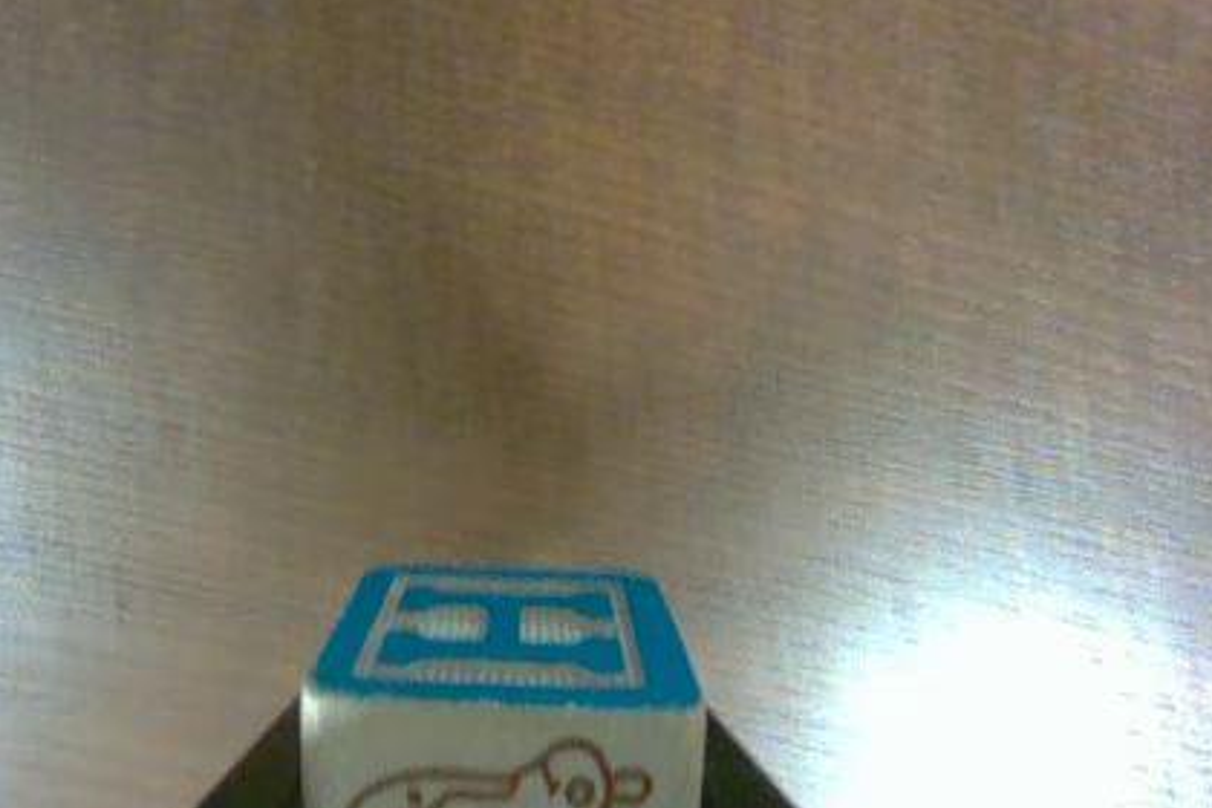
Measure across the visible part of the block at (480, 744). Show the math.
True size ≈ 3.0 cm
Endpoints: (304, 744), (702, 744)
Size in the image = 702 - 304 = 398 px
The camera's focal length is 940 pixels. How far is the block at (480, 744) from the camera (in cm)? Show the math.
Depth = focal length · true size / size in the image = 940 · 3.0 / 398 = 7.1 cm
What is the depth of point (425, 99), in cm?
9.7
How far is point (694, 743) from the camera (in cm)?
7.0
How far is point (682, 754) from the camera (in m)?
0.070
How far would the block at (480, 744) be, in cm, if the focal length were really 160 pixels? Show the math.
Depth = focal length · true size / size in the image = 160 · 3.0 / 398 = 1.2 cm
